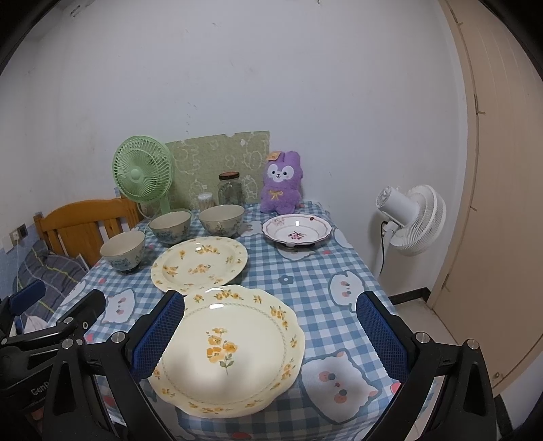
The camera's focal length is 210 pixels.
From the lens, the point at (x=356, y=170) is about 76.2 centimeters away.
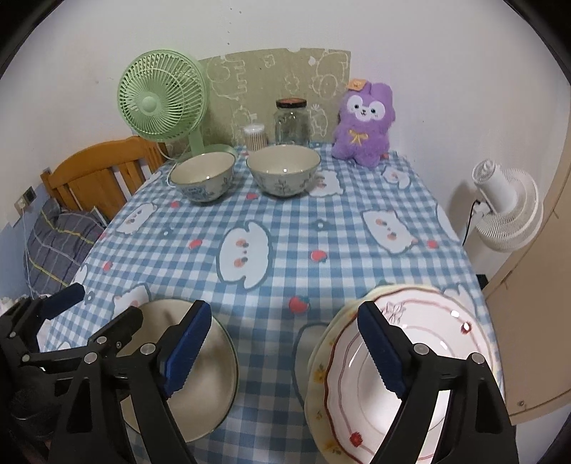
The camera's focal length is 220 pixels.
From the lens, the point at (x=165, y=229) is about 35.4 centimeters away.
